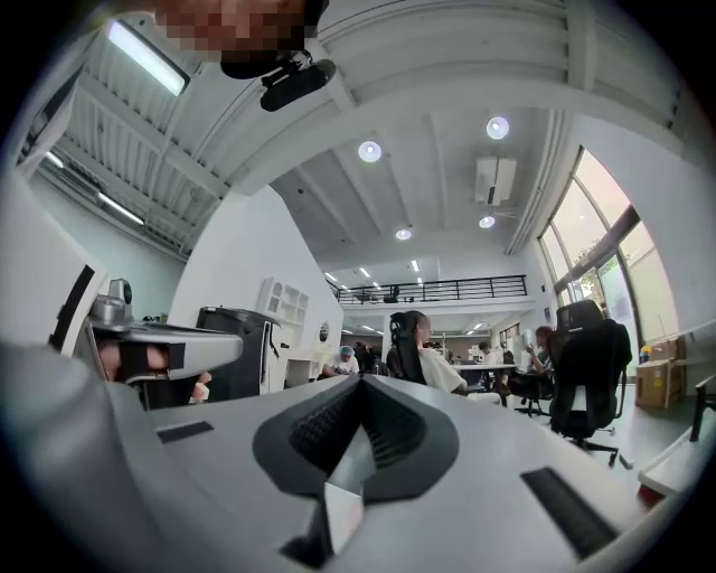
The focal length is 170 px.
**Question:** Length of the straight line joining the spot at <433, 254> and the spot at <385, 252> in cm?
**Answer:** Straight line: 209 centimetres.

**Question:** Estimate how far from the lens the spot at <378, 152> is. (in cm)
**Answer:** About 323 centimetres.

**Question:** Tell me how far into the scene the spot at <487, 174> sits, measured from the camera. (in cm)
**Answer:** The spot at <487, 174> sits about 334 centimetres away.

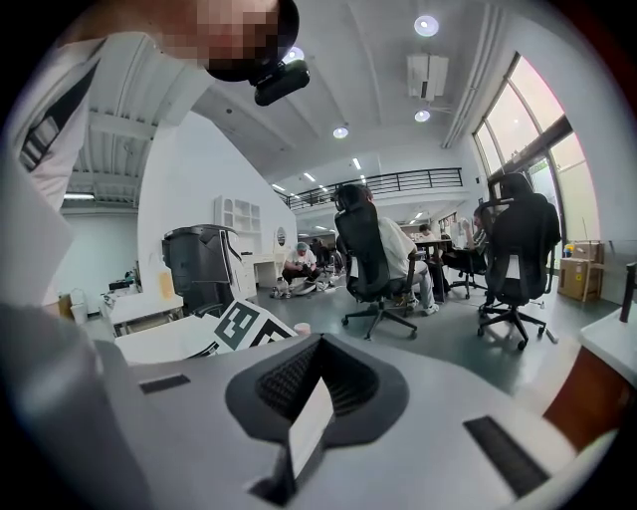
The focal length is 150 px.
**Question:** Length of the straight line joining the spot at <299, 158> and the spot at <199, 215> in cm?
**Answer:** Straight line: 596 centimetres.

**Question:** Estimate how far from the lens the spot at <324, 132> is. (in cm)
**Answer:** About 551 centimetres.

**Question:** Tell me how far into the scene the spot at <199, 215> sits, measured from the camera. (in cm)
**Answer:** The spot at <199, 215> sits about 210 centimetres away.

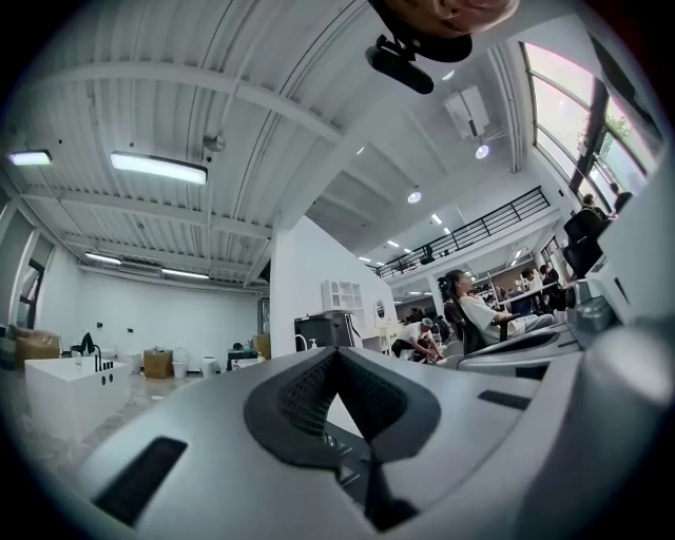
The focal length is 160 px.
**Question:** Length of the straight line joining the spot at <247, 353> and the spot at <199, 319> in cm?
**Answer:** Straight line: 263 centimetres.

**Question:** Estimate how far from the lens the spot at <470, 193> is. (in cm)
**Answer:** About 492 centimetres.

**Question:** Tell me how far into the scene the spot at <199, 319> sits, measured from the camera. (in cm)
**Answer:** The spot at <199, 319> sits about 355 centimetres away.

